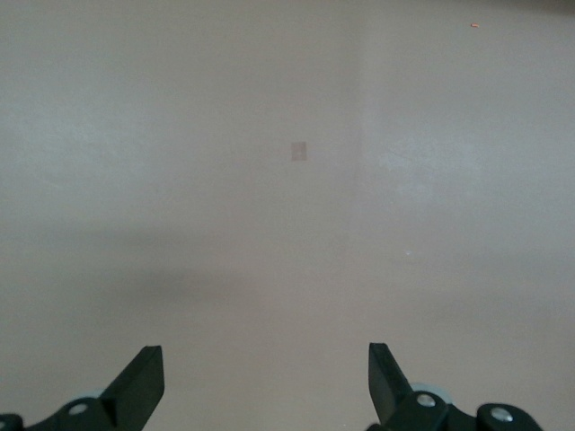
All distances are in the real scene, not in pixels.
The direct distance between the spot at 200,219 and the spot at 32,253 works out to 281 millimetres.
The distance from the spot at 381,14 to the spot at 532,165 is 346 millimetres.
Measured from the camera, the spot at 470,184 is 567 millimetres away.
